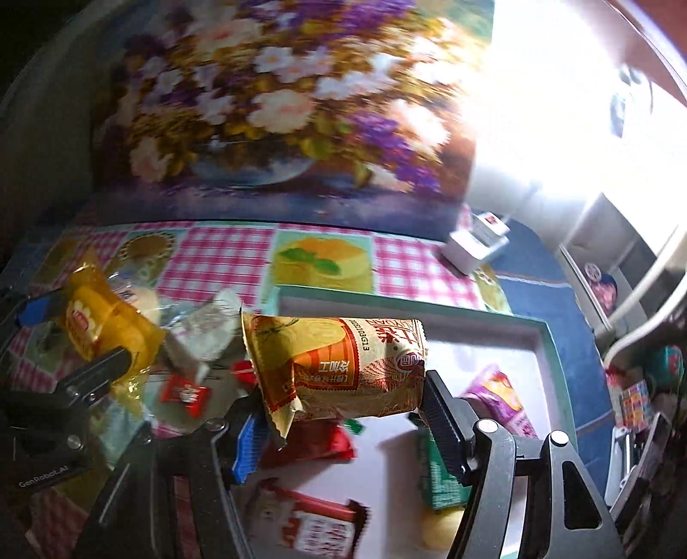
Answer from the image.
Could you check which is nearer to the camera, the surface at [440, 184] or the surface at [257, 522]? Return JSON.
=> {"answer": "surface at [257, 522]"}
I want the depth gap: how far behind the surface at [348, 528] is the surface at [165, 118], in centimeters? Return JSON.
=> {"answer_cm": 10.2}
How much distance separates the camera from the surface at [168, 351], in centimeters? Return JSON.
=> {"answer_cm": 18.8}
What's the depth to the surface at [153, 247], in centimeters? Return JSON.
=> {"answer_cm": 27.7}
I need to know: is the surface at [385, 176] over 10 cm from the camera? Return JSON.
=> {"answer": true}
